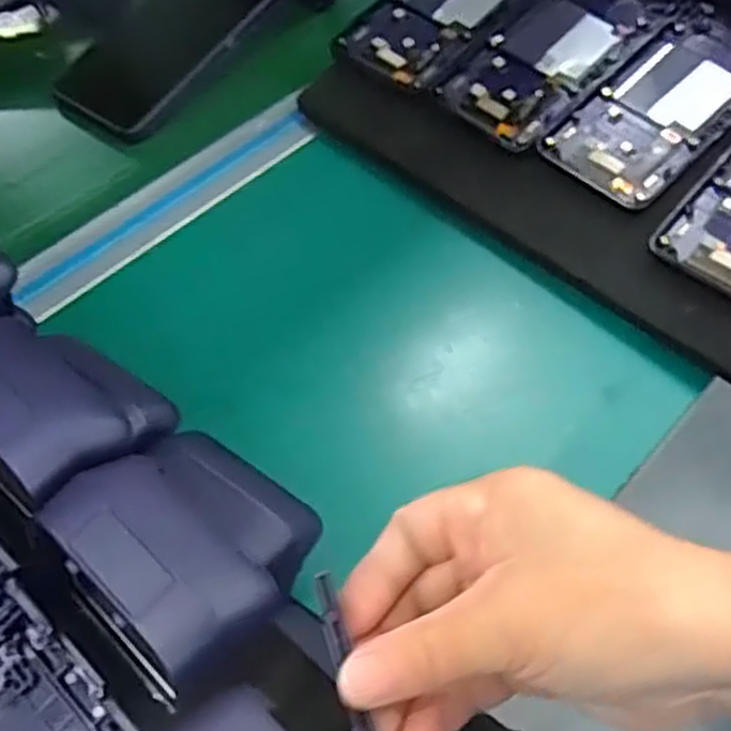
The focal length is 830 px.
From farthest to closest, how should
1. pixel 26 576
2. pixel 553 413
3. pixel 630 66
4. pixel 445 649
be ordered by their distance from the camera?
pixel 630 66 → pixel 553 413 → pixel 26 576 → pixel 445 649

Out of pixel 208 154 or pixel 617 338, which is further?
pixel 208 154

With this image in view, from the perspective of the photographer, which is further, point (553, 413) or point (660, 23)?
point (660, 23)

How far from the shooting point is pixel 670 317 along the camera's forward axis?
440 millimetres

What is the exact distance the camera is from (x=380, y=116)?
0.54 metres

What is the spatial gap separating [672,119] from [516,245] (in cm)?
12.6

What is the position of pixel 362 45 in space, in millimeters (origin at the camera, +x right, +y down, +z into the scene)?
(0, -210, 579)

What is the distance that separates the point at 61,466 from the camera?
0.28 meters

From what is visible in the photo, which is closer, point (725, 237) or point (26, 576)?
point (26, 576)

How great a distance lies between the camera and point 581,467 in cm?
42.1

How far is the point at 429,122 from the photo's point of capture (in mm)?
535

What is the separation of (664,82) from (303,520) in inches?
14.35

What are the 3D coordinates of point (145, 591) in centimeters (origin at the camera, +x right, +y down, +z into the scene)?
(-6.5, 6.7, 24.6)

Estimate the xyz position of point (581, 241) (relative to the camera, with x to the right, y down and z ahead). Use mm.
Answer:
(123, -70, 471)

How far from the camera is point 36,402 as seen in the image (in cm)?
29.5

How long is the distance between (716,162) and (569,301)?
120mm

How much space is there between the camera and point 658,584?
20.3 centimetres

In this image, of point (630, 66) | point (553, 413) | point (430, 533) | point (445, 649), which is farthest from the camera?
point (630, 66)

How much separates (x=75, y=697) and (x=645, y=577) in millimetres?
195

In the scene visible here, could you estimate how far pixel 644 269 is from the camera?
0.45 metres

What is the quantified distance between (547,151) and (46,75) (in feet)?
1.35

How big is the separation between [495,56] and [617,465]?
28.5 centimetres

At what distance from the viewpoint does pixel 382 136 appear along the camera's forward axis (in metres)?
0.54
